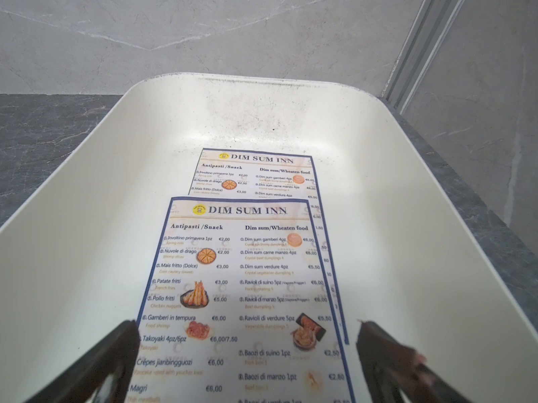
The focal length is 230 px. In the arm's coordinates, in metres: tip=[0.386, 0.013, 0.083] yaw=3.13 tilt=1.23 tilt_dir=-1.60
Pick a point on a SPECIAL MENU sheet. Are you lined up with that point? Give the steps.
SPECIAL MENU sheet: pixel (237, 321)
Where the gripper would land if lowered straight down: (248, 366)
Offset right in the image ≈ -0.008 m
Offset up in the image ≈ 0.025 m
Image right, in the arm's axes = (cos(yaw), sin(yaw)) = (cos(3.13), sin(3.13)) = (-1.000, 0.012)
Image up, in the arm's axes = (-sin(yaw), cos(yaw)) = (-0.012, -1.000)
Move = offset right × image right + offset up × image up = -0.008 × (-1.000, 0.012) + 0.025 × (-0.012, -1.000) = (0.008, -0.025) m
Goal = tip + move = (0.386, 0.013) + (0.008, -0.025) = (0.394, -0.012) m
Distance to move = √(0.008² + (-0.025)²) = 0.026 m
Lined up (within 0.02 m)? 0.026 ≥ 0.02, so no
